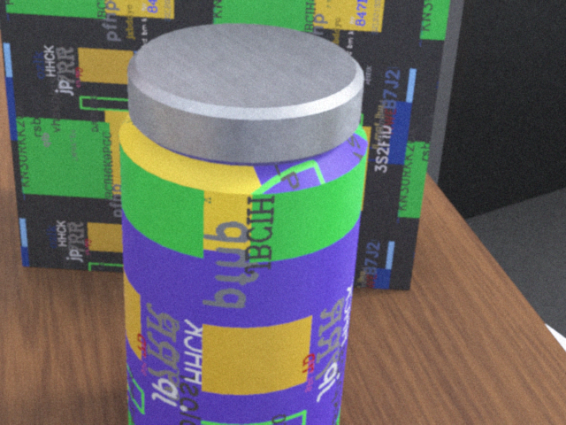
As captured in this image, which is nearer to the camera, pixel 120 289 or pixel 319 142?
pixel 319 142

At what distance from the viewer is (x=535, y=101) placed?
89.26 inches

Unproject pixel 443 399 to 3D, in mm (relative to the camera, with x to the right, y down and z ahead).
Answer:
(54, 63, 343)

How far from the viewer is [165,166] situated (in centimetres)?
24.4

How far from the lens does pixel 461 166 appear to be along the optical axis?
2.230 m

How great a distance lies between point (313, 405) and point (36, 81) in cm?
15.7

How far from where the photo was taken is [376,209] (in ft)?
1.246

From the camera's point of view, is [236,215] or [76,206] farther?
[76,206]

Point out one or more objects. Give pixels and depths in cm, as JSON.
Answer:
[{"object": "jar", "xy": [240, 225], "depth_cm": 24.3}]

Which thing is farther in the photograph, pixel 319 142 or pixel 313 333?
pixel 313 333

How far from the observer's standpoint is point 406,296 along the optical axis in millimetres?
395

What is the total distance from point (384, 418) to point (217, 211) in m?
0.125

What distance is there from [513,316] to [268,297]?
16.2 cm

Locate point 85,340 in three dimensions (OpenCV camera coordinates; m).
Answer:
(-0.070, 0.045, 0.361)

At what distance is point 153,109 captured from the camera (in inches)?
9.45

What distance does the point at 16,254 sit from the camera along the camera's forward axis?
40.7 cm

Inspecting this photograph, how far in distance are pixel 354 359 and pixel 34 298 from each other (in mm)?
122

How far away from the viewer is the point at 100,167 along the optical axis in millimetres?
375
